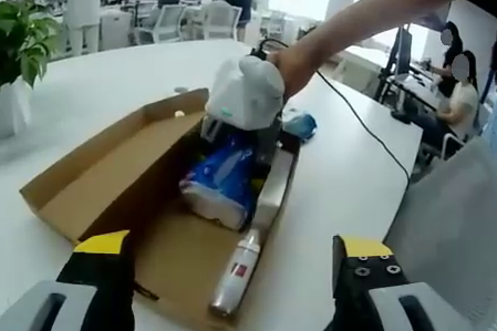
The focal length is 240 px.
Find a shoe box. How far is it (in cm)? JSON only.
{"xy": [102, 175], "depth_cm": 27.8}
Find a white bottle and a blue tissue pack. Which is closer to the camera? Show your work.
White bottle: pixel (238, 271), depth: about 22.1 cm
Blue tissue pack: pixel (220, 183), depth: about 29.1 cm
Compare the depths: 22.1 < 29.1
Closer: white bottle
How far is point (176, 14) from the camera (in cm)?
269.0
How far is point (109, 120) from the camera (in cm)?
47.5
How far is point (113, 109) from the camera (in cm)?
51.6
